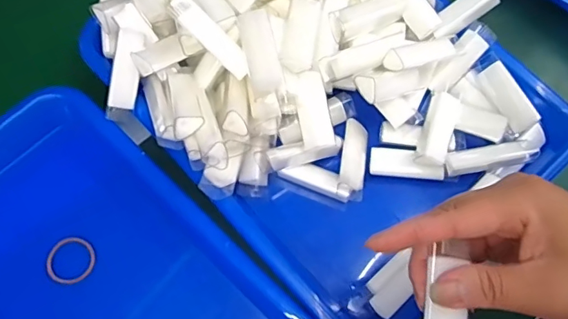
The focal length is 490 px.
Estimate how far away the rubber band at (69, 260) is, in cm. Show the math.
Opposite edges: (45, 261), (96, 260)
Physical size: about 3.6 cm
Size in pixels = sqrt((96 - 45)^2 + (261 - 260)^2) = 51 px
Distance = focal length * physical size / size in pixels = 490 * 3.6 / 51 = 34.6 cm
